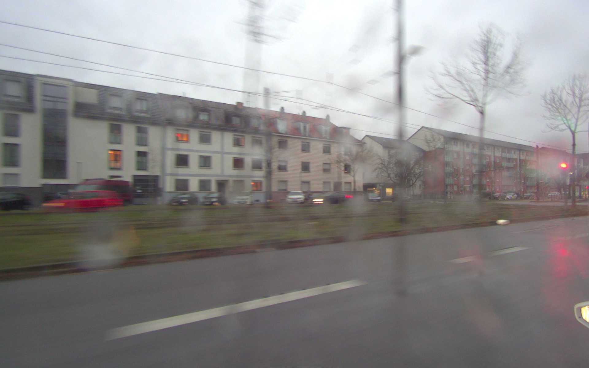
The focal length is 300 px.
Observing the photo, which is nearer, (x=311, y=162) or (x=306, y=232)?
(x=306, y=232)

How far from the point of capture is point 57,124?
3142cm

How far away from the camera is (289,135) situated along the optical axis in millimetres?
46399

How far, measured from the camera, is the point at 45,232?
7.95 meters

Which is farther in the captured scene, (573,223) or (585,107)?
(585,107)

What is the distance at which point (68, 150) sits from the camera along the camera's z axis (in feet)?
104

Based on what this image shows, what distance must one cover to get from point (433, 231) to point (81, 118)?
36.4m

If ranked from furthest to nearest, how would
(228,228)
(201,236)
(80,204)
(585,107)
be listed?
(585,107)
(80,204)
(228,228)
(201,236)

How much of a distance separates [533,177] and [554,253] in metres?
52.3

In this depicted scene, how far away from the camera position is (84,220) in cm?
1141

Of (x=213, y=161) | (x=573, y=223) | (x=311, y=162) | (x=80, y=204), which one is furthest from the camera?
(x=311, y=162)

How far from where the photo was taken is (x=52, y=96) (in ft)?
115

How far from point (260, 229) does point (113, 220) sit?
6.56 meters

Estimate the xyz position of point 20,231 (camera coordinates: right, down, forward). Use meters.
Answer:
(-7.48, 1.19, 8.18)

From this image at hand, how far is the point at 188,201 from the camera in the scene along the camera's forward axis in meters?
26.6

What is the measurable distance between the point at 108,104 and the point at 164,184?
412 inches

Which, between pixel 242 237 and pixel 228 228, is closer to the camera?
pixel 242 237

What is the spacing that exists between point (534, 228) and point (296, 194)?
24.6 m

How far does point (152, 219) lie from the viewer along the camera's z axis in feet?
38.5

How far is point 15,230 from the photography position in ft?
28.9

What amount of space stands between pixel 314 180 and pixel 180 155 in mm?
20911

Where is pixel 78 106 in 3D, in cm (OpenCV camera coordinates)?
(-2318, -810, 3210)

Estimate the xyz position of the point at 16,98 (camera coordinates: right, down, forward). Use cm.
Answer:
(-2751, -822, 2960)
